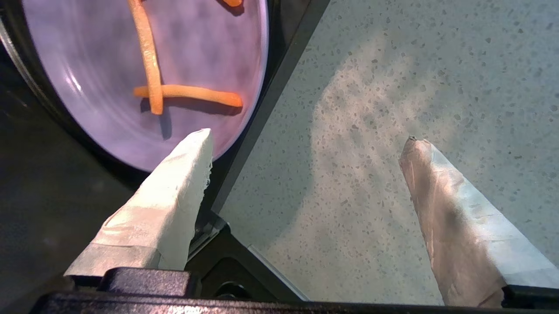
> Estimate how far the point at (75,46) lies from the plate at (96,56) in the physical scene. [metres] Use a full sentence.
Going straight from the plate at (96,56) to the point at (75,46) covers 0.017 m.
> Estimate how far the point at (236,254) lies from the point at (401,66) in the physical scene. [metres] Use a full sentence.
Going straight from the point at (401,66) to the point at (236,254) covers 0.235 m.
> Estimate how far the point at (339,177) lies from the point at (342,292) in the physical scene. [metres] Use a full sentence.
Going straight from the point at (342,292) to the point at (339,177) covers 0.134 m.
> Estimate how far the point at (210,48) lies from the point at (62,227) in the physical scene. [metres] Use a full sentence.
Going straight from the point at (62,227) to the point at (210,48) covers 0.219 m.
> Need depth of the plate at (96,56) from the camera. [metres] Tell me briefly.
The plate at (96,56) is at a depth of 0.227 m.
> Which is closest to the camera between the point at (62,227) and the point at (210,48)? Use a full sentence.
Between the point at (62,227) and the point at (210,48), the lens is nearest to the point at (210,48).
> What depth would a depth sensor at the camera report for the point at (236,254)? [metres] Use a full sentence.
In camera coordinates, the point at (236,254) has a depth of 0.297 m.
